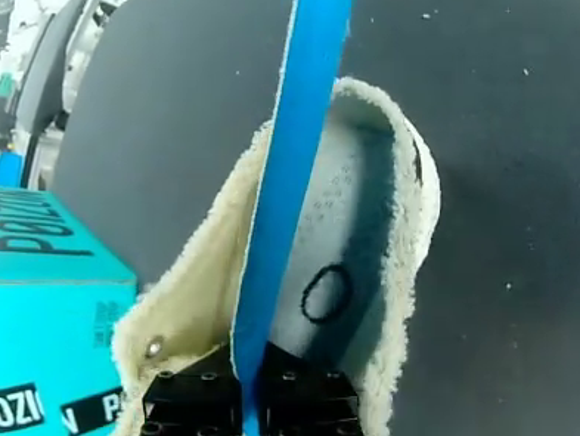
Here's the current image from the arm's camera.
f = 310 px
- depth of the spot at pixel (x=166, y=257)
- approx. 236 mm
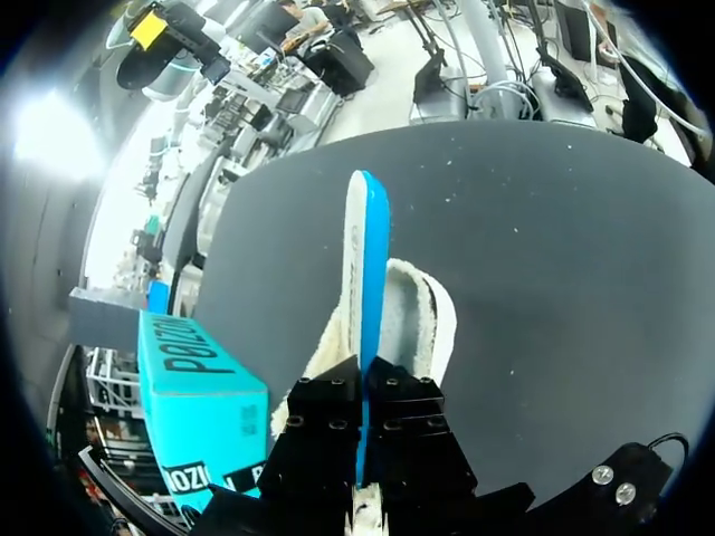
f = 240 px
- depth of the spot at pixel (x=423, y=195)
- approx. 203 mm
